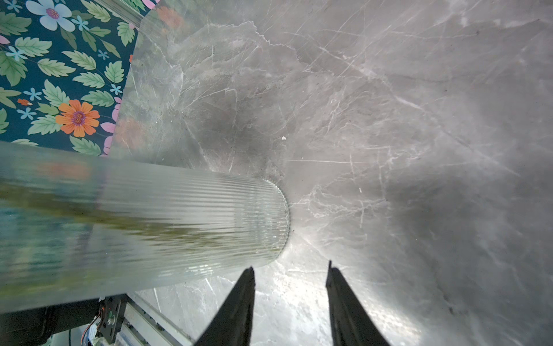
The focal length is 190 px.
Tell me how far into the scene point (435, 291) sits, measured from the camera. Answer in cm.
I'd estimate 12.6cm.

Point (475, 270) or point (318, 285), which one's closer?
Should be point (475, 270).

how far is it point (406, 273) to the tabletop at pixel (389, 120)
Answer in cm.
Roughly 10.9cm in a straight line.

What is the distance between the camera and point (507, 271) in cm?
Point (507, 271) sits about 11.1cm away.

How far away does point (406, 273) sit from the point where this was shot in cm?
13.6cm from the camera.

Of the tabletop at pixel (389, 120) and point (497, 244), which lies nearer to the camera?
Point (497, 244) is closer to the camera.

